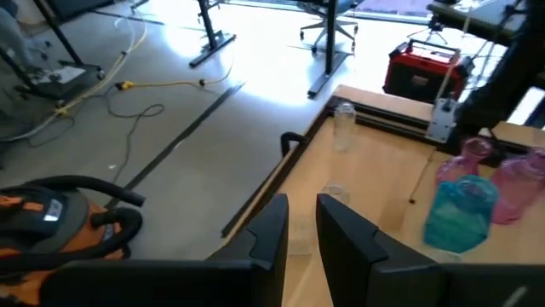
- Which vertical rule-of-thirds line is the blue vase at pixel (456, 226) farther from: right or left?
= left
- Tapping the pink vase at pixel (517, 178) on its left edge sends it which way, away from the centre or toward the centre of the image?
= away from the centre
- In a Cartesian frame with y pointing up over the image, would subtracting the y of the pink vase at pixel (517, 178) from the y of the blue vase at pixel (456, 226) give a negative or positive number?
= negative
